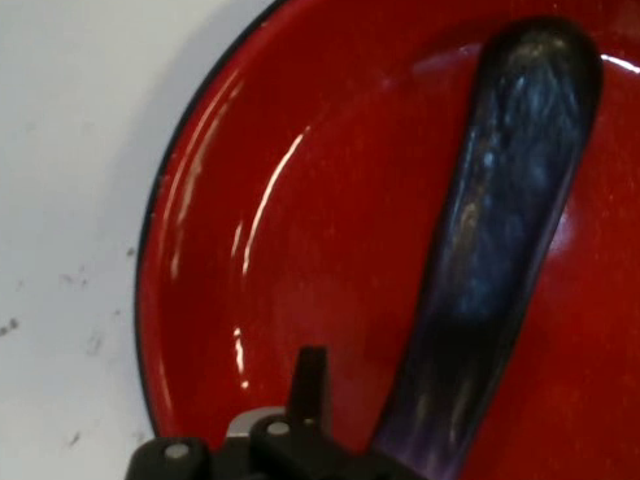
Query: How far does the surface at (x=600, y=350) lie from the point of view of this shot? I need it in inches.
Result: About 10.4 in from the camera.
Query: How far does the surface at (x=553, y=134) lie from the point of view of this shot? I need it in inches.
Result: About 9.2 in from the camera.
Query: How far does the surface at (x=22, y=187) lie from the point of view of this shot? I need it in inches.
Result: About 11.9 in from the camera.
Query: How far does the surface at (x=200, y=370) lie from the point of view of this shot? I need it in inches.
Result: About 10.6 in from the camera.
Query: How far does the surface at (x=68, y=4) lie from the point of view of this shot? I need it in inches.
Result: About 11.9 in from the camera.
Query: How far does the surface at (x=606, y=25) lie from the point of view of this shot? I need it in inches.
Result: About 10.3 in from the camera.
